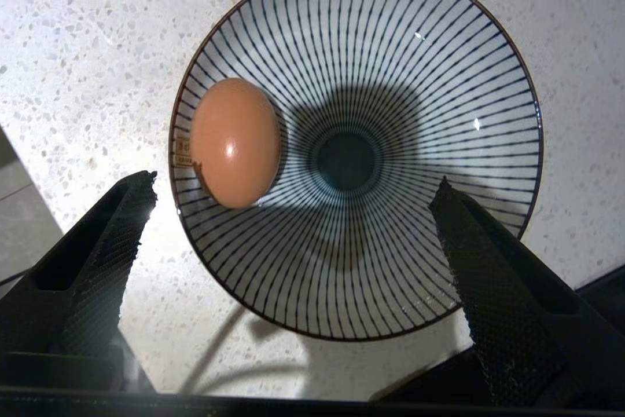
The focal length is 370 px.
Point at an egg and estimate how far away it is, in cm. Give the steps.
Position in the image: (235, 142)
Opposite edges: (234, 77), (234, 209)
Apparent size = 209 - 77 = 132 px
True size ≈ 5.4 cm
Distance = focal length · true size / apparent size = 370 · 5.4 / 132 = 15.1 cm
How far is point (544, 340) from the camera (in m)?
0.069
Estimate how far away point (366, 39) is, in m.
0.198
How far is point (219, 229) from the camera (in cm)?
18.5
